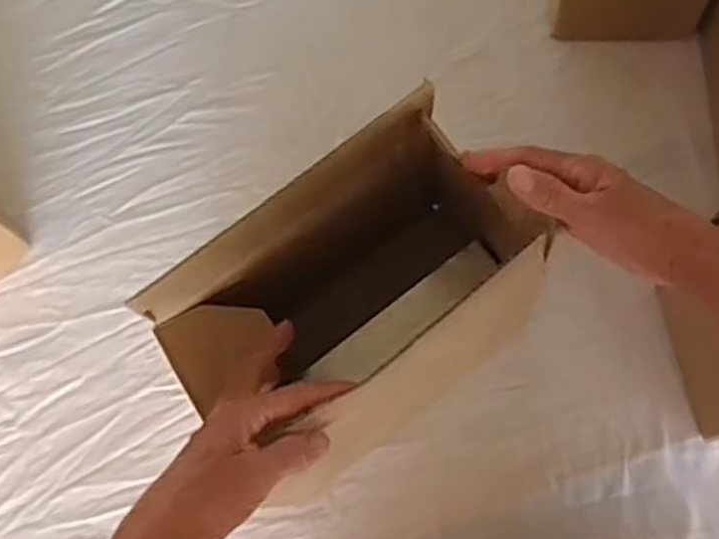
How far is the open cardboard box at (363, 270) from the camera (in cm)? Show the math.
Edges: (197, 415), (500, 189)
Physical span ~ 26.4 cm
Apparent span = sqrt((500 - 197)**2 + (415 - 189)**2) = 378 px
Focal length ~ 790 px
Depth = focal length * physical span / apparent span = 790 * 26.4 / 378 = 55.2 cm
